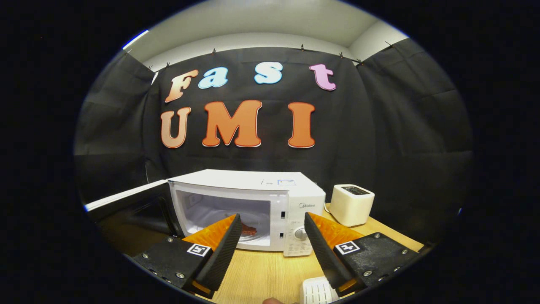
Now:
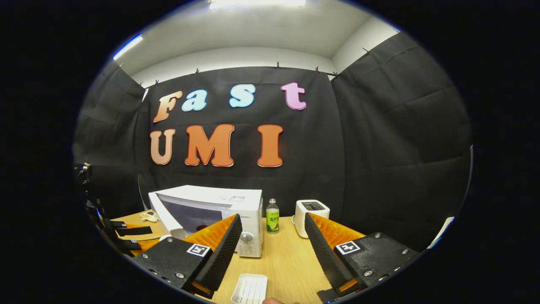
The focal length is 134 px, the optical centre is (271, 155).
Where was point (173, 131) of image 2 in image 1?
[188, 109]
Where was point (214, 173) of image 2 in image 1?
[237, 155]
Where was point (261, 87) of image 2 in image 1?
[288, 66]
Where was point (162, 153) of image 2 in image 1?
[174, 135]
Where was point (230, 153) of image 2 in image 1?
[258, 132]
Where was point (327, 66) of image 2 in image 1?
[348, 54]
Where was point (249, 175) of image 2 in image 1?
[278, 157]
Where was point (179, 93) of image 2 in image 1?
[195, 71]
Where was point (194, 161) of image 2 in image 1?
[214, 142]
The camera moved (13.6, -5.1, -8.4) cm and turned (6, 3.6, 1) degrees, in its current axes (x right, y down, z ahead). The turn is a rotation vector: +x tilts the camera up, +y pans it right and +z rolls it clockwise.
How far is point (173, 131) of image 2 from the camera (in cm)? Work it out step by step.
Same point in image 1: (188, 109)
Lens distortion: too large to triangulate
Estimated depth ≈ 78.0 cm
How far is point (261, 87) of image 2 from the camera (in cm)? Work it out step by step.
Same point in image 1: (288, 66)
Lens distortion: too large to triangulate
Estimated depth ≈ 90.2 cm
